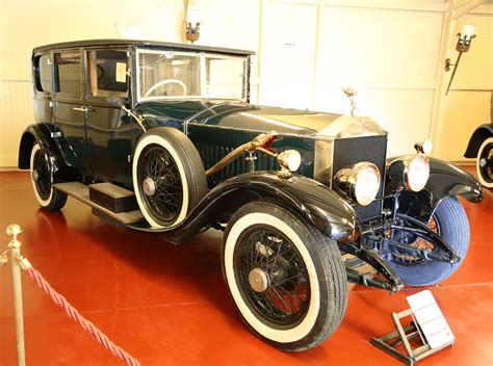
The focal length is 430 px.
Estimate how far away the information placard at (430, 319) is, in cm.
230.5
